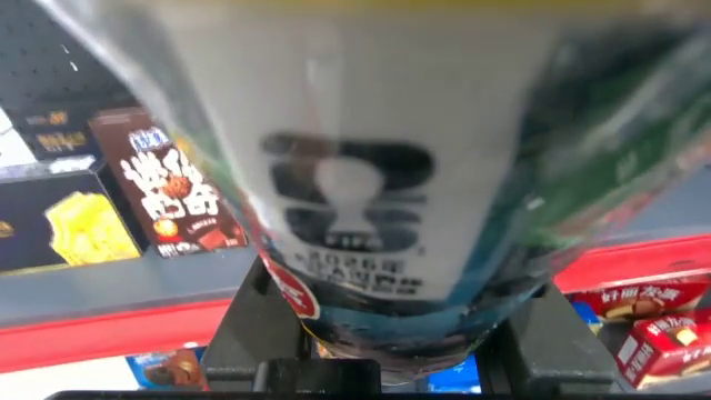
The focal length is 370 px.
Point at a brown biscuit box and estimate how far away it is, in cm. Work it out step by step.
Pixel: (181, 209)
Edge pixels: (119, 109), (206, 250)
Apparent span = √((206 − 119)² + (250 − 109)²) = 166 px
Real span ≈ 14.7 cm
Distance from the camera = focal length × real span ÷ apparent span = 370 × 14.7 ÷ 166 = 32.8 cm
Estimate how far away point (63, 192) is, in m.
0.315
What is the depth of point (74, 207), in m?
0.324
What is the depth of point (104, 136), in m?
0.287
